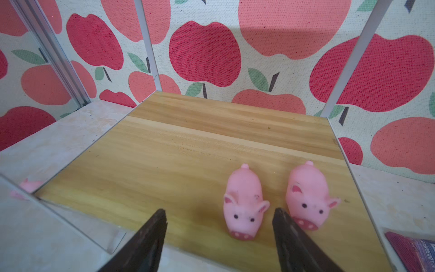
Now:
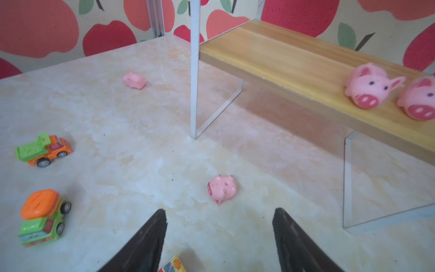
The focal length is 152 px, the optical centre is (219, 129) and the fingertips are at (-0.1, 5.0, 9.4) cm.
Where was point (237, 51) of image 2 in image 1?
[104, 171]
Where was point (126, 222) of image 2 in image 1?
out of view
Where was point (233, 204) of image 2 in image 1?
out of view
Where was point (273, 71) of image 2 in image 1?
[141, 199]
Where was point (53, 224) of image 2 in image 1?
out of view
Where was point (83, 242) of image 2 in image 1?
out of view
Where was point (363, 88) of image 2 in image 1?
[231, 222]
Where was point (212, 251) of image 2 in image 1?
out of view
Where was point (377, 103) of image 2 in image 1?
[251, 236]
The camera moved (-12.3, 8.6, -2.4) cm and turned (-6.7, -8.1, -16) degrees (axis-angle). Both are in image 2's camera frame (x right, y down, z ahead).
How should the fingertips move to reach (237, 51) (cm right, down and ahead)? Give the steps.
Match in image 1: (104, 171)
Lens distortion: small
Without the rotation = (104, 171) rotated by (6.7, 8.1, 16) degrees = (132, 123)
Parallax in x = 132 − 237 = -105 px
Pixels from centre = 132 − 219 = -87 px
Depth = (focal length × move right − pixels from centre × move ahead) / parallax = (152 × (-12.3) − (-87) × (-2.4)) / (-105) = (-1869.6 − 208.8) / (-105) = -2078.4 / (-105) = 19.8 cm
Right of the camera ≈ 2.3 cm
Down from the camera ≈ -9.5 cm
From the fingertips = (right, down, depth) − fingertips = (2.3, -9.5, 19.8) − (-0.1, 5.0, 9.4) = (2.4, -14.5, 10.4) cm
Between the fingers? no
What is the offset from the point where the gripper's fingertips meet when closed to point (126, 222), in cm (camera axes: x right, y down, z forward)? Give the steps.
Match in image 1: out of view, so can't triangulate
Depth ≈ 20.1 cm
Right of the camera ≈ -12.3 cm
Down from the camera ≈ 11.5 cm
From the fingertips = (right, down, depth) − fingertips = (-12.3, 11.5, 20.1) − (-0.1, 5.0, 9.4) = (-12.2, 6.5, 10.7) cm
Between the fingers? no
